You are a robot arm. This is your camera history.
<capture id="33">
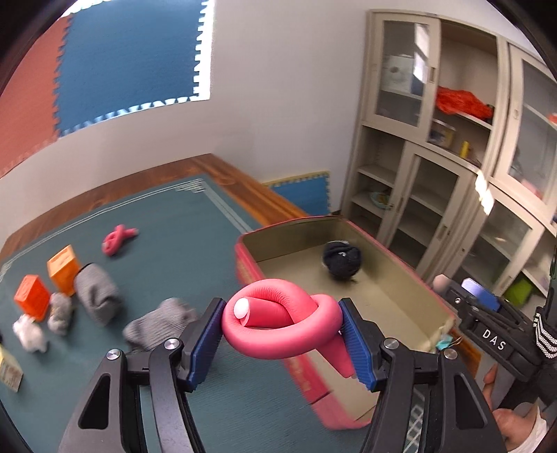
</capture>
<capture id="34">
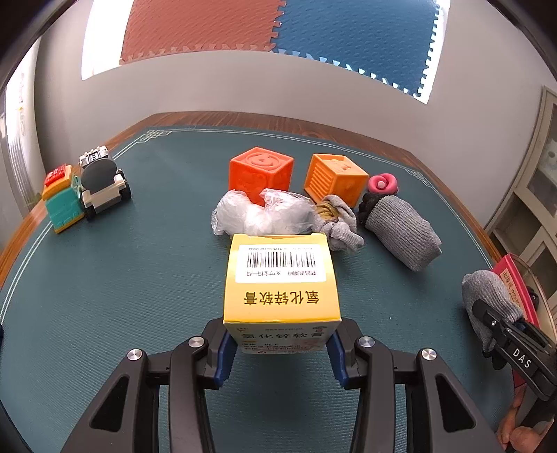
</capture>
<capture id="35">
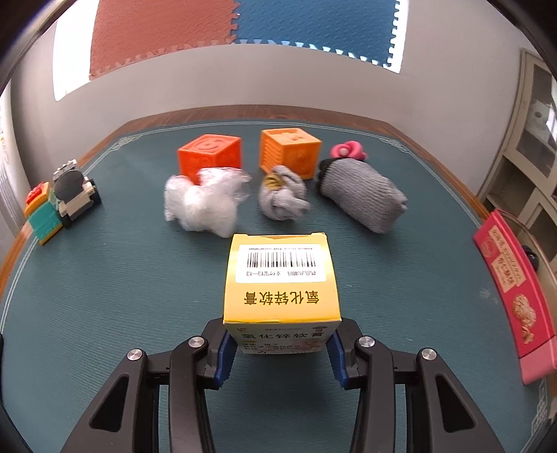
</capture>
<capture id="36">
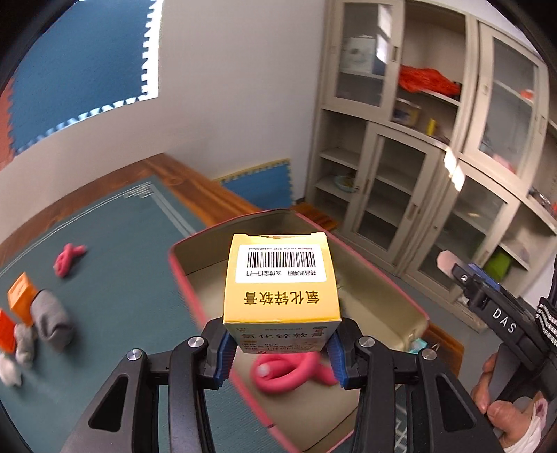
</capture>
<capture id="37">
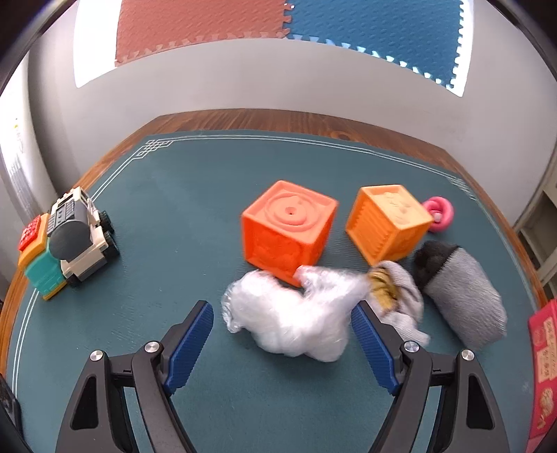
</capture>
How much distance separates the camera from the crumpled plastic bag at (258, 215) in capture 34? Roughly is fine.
Approximately 7 in.
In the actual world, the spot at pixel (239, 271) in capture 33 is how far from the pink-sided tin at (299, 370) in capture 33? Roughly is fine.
roughly 6 in
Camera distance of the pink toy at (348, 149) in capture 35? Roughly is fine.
Roughly 12 in from the viewpoint.
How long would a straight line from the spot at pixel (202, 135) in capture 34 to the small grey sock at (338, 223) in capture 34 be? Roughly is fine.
Around 15 in, point to point.
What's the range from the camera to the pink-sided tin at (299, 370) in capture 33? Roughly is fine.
Looks like 7 in.
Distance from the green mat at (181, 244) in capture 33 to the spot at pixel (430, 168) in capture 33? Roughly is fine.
They're about 62 in apart.
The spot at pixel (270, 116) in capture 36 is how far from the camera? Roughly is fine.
The camera is 38 in from the spot at pixel (270, 116) in capture 36.
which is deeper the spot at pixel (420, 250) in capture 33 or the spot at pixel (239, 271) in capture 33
The spot at pixel (420, 250) in capture 33 is further away.
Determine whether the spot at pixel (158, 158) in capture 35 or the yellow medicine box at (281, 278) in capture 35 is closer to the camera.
Going with the yellow medicine box at (281, 278) in capture 35.
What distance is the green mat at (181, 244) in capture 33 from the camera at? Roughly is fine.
I'd estimate 13 in.
